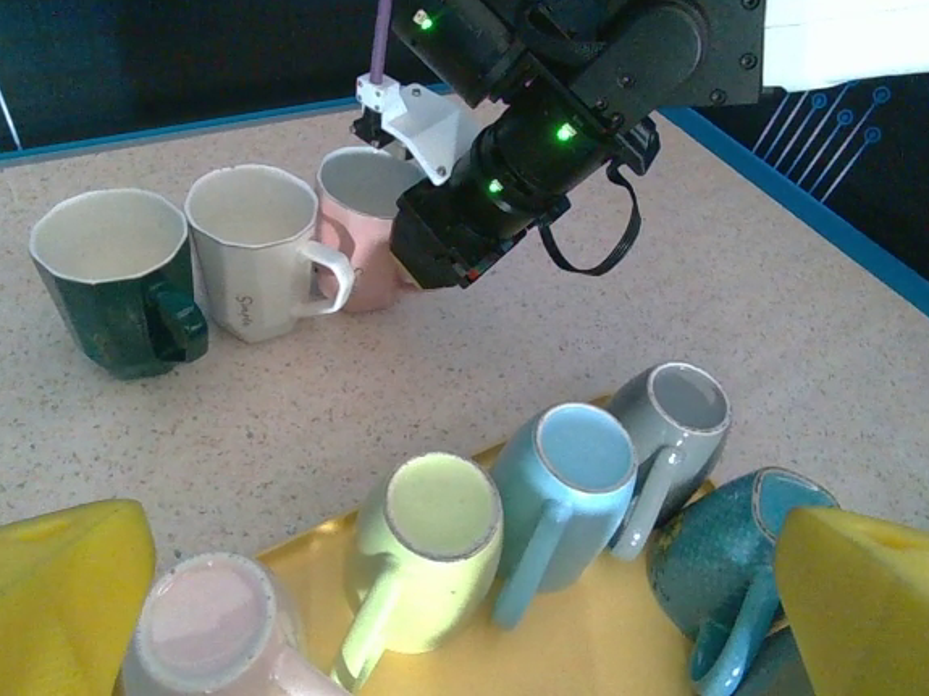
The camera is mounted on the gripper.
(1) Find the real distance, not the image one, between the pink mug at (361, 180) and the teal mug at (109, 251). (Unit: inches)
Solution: 7.0 in
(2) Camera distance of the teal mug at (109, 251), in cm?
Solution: 38.7 cm
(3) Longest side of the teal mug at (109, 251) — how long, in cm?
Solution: 12.2 cm
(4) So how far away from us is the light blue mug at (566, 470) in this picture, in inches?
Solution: 12.6 in
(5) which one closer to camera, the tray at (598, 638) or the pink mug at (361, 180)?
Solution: the tray
